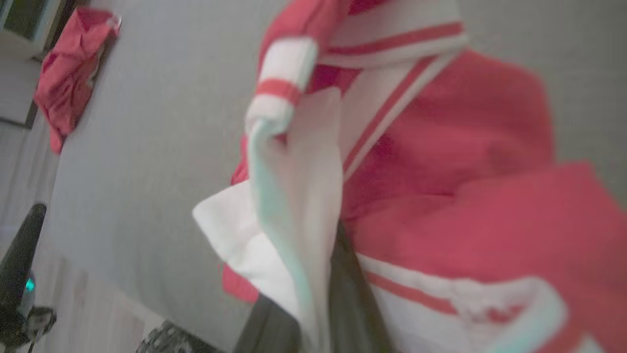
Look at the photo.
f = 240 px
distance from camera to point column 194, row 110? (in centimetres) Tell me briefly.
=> It's 28.5 cm away.
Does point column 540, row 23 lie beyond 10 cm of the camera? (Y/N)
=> Y
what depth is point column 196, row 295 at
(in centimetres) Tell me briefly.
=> It's 27.4 cm away.
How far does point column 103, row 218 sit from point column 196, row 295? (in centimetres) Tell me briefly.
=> About 23.0 cm apart.
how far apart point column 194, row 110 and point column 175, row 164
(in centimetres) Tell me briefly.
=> roughly 6.9 cm
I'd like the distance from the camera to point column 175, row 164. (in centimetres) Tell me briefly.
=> I'd estimate 28.9 cm.
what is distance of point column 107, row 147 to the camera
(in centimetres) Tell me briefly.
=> The camera is 37.9 cm from point column 107, row 147.
